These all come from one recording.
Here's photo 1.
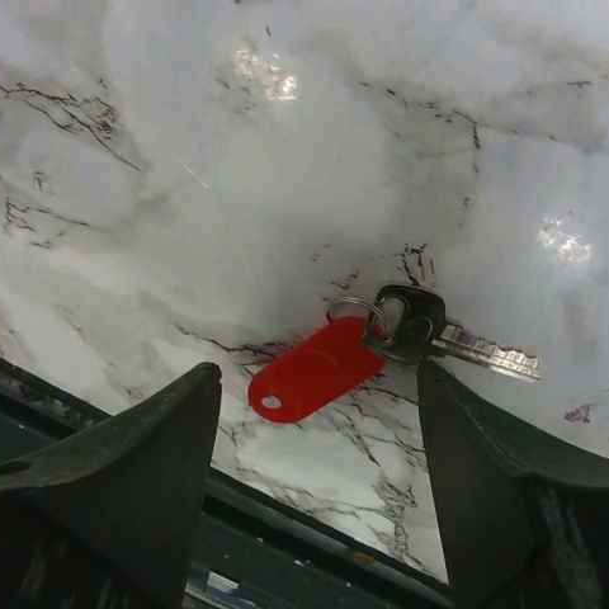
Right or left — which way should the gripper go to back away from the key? Left.
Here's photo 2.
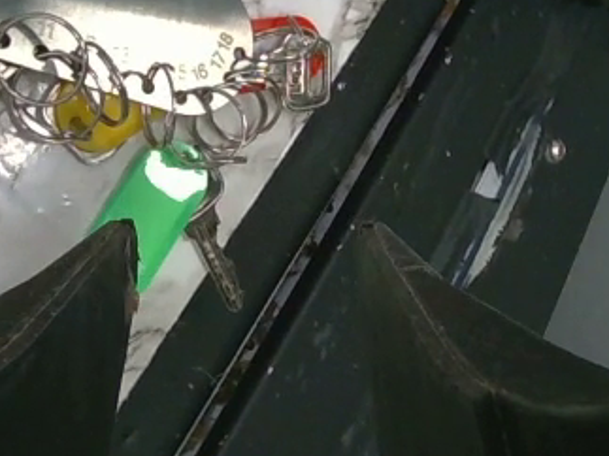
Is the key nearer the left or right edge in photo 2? Left.
